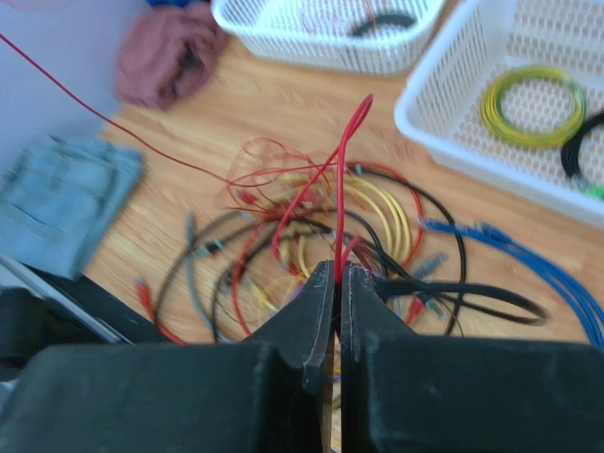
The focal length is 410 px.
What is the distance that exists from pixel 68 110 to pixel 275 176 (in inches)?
16.45

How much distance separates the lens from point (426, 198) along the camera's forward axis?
1.634 feet

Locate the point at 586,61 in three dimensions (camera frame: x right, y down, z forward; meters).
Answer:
(0.358, -0.207, 0.476)

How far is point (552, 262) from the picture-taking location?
0.423 meters

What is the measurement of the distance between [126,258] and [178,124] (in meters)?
0.233

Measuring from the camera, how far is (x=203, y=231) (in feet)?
1.894

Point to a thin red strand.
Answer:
(81, 102)

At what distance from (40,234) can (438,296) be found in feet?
1.917

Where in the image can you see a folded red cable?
(341, 189)

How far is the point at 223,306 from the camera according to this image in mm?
526

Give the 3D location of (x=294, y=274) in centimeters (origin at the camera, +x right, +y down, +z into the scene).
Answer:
(-0.8, 5.9, 50.3)

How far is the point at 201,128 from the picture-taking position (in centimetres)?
66.7

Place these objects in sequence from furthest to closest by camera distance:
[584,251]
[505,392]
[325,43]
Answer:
[325,43] > [584,251] > [505,392]

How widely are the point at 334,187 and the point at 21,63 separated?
0.527 metres

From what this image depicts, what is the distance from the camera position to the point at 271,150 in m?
0.605

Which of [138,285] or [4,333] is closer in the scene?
[4,333]

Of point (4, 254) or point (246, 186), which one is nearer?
point (246, 186)

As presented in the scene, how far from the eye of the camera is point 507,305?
0.421 meters

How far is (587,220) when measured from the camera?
0.411 m
